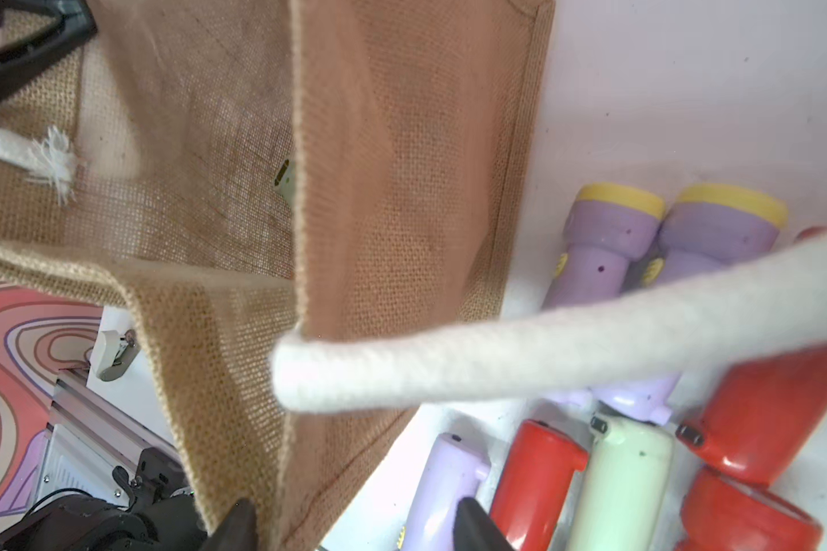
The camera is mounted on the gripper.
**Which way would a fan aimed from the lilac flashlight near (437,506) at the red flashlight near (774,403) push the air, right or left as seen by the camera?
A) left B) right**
B

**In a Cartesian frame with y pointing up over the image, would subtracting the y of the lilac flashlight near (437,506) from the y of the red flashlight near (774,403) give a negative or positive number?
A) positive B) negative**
A

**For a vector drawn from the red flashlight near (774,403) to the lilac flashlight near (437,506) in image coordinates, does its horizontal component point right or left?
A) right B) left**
B

